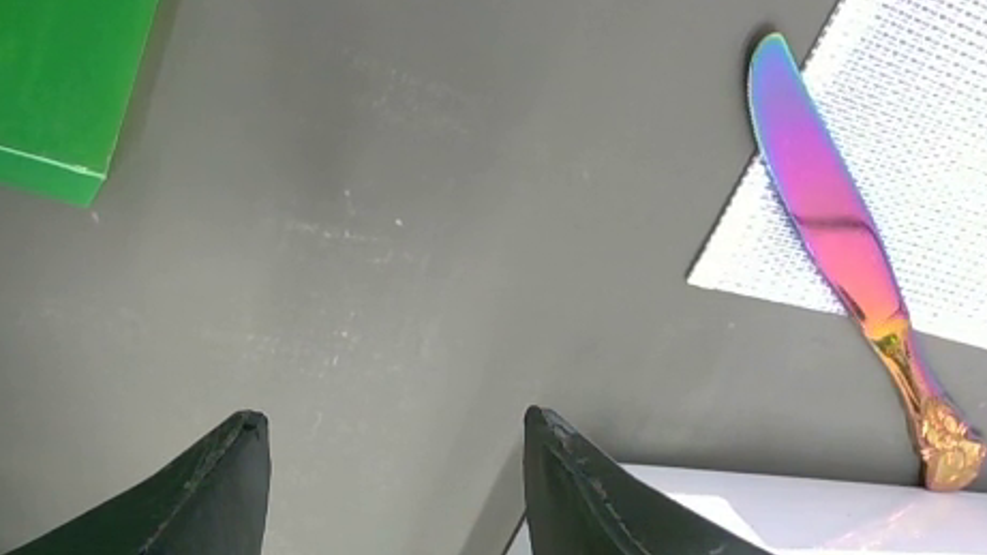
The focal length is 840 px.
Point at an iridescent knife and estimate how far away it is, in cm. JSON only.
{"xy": [821, 200], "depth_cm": 22.0}
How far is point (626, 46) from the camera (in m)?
0.18
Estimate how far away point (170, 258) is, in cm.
17.9
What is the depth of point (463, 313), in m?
0.21
